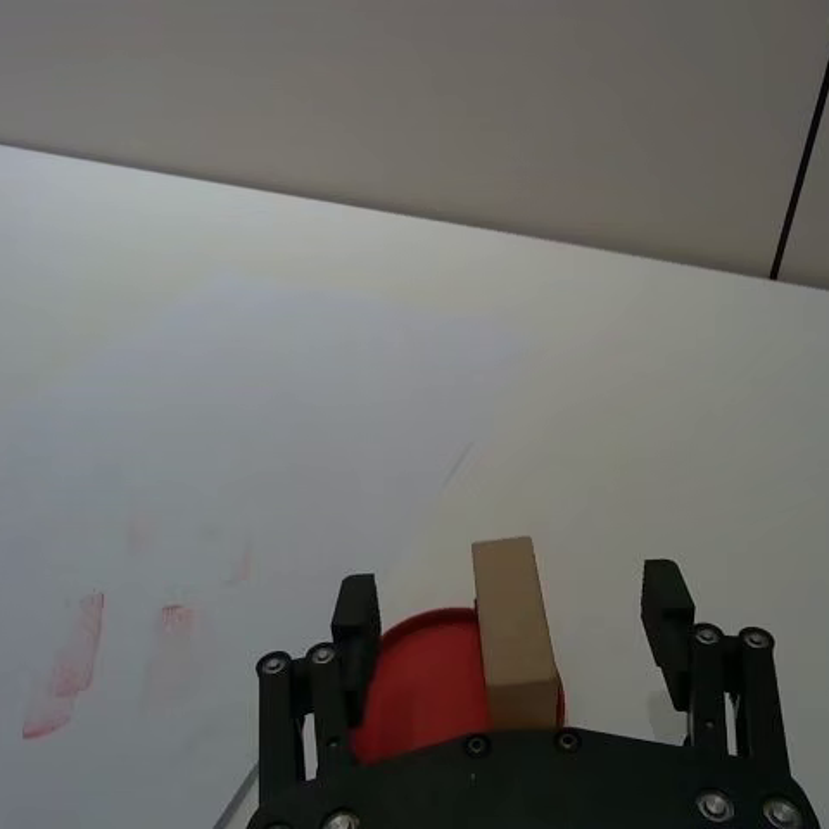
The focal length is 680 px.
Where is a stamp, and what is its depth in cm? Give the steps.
Position in the image: (515, 631)
Endpoints: (480, 639), (547, 630)
Span in pixels = √((547 - 480)² + (639 - 630)²) = 68 px
Physical span ≈ 1.6 cm
Depth = focal length × physical span / span in pixels = 680 × 1.6 / 68 = 16.0 cm
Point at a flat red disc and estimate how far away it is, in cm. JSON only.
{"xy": [417, 664], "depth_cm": 20.7}
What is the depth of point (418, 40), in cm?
42.5
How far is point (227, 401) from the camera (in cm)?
32.7
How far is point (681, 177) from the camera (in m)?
0.416
